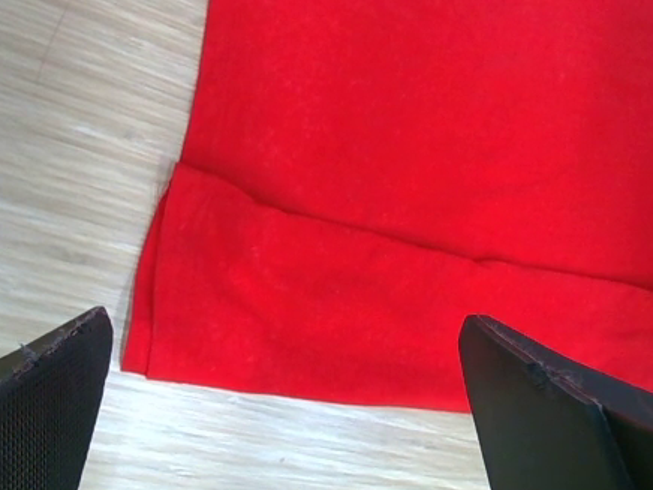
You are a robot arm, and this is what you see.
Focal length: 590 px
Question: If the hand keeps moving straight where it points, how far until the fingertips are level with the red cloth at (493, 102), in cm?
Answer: 22.3 cm

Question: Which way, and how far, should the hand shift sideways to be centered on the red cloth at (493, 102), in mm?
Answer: 124 mm right

